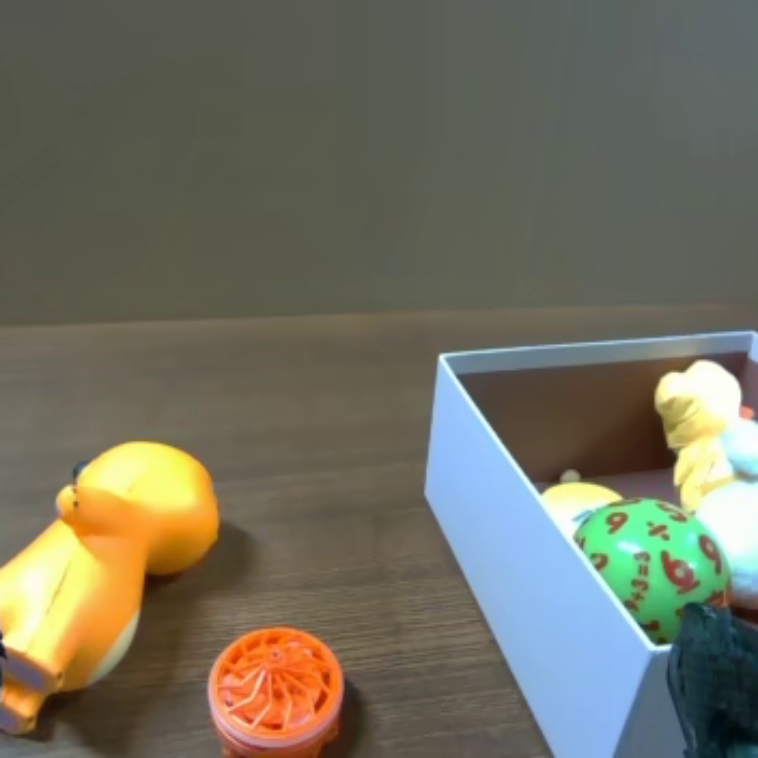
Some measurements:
which way do i move the gripper sideways to get away from the box at [541, 408]? Answer: left
If the goal is clearance from the green ball at [651, 548], is the correct sideways move for the gripper right or left? Answer: left
Assuming the box at [541, 408] stays put, should the green ball at [651, 548] be carried down or up in the picture to reach it? Answer: up
